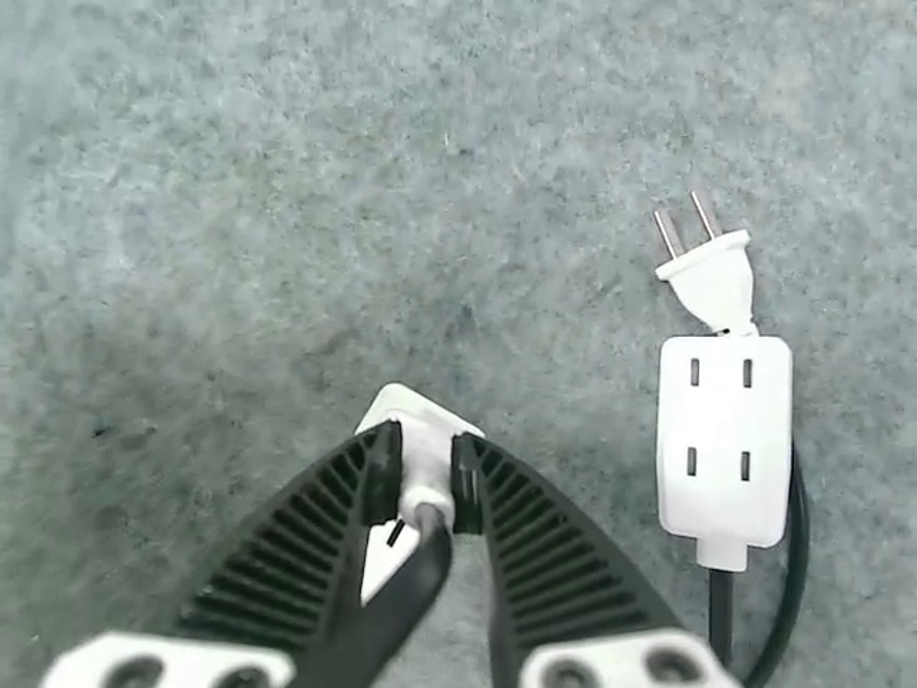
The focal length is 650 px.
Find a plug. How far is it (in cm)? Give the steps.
Pixel: (724, 426)
Endpoints: (721, 569), (726, 337)
Apparent size = sqrt((726 - 721)^2 + (569 - 337)^2) = 232 px
Actual size ≈ 5.7 cm
Depth = focal length * actual size / apparent size = 650 * 5.7 / 232 = 16.0 cm
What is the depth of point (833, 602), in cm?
17.2
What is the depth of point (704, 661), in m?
0.076
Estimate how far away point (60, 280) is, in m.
0.188
